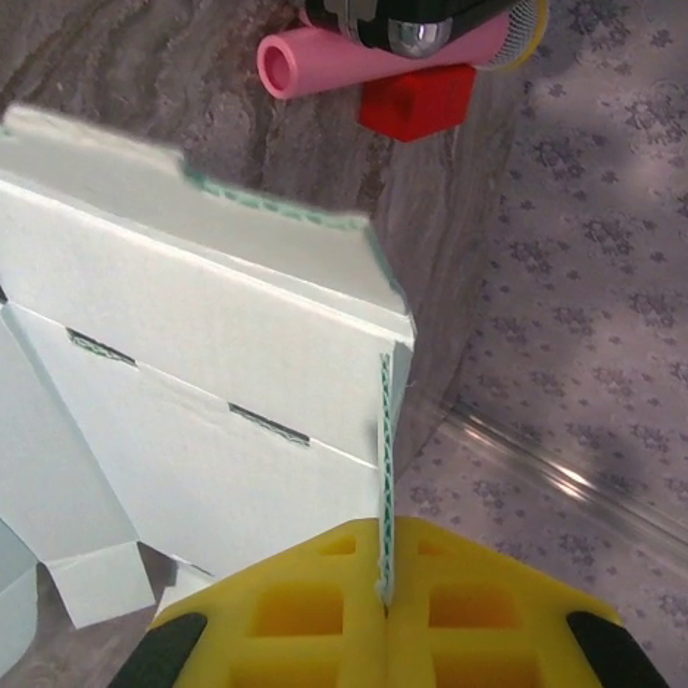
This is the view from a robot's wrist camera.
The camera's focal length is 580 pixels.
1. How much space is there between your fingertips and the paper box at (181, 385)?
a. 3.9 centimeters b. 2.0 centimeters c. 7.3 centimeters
c
